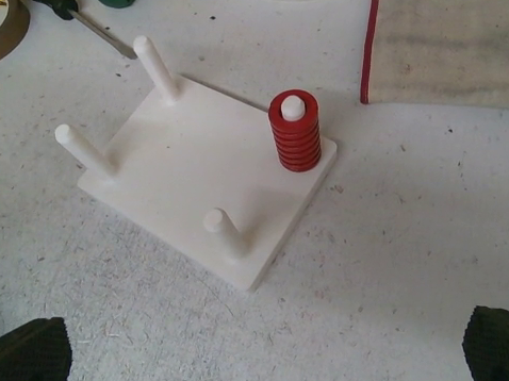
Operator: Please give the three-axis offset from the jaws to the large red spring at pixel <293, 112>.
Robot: 0.7in to the right / 0.2in up / 6.4in forward
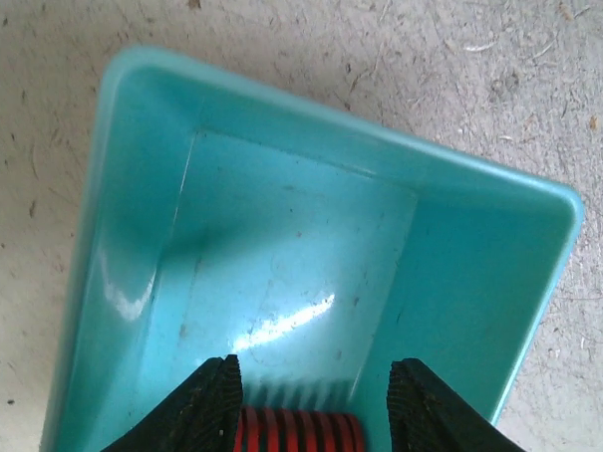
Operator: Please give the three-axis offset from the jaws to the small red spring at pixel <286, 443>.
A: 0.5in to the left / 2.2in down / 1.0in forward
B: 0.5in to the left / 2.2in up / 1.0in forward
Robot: A
